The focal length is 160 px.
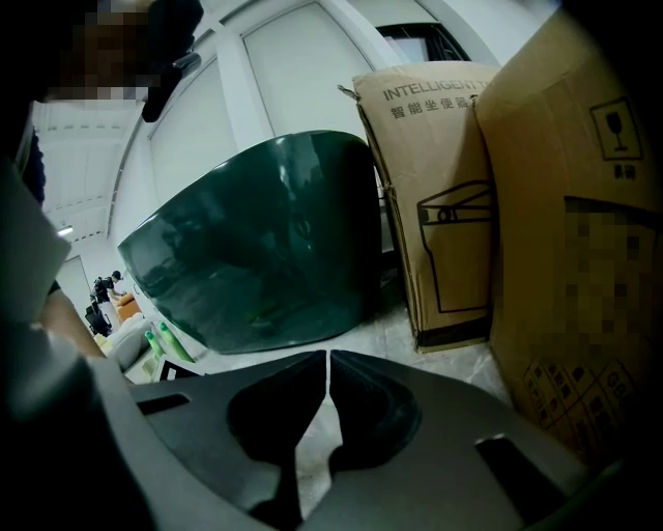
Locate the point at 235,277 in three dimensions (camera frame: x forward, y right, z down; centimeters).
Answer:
(33.3, -22.2, 1.7)

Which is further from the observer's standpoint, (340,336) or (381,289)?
(381,289)

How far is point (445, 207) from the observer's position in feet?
0.618

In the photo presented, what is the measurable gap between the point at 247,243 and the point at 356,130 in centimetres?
96.0

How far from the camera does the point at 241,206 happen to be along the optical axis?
26.7 centimetres

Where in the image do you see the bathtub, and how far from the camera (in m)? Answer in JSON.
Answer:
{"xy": [260, 249], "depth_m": 0.309}

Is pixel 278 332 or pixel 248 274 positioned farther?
pixel 278 332

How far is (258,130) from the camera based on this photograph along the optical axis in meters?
0.710

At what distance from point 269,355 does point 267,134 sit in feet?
3.880

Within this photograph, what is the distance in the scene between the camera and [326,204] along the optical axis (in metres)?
0.290

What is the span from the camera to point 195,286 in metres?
0.341

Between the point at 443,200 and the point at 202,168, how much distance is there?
1.684 metres

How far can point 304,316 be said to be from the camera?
0.406 metres

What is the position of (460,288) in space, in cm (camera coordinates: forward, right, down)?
(23.6, 23.4, 3.4)

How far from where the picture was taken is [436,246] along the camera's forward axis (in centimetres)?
21.7

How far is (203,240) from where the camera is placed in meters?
0.286

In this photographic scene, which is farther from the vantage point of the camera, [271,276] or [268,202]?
[271,276]

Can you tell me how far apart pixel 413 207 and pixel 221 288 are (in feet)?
1.452
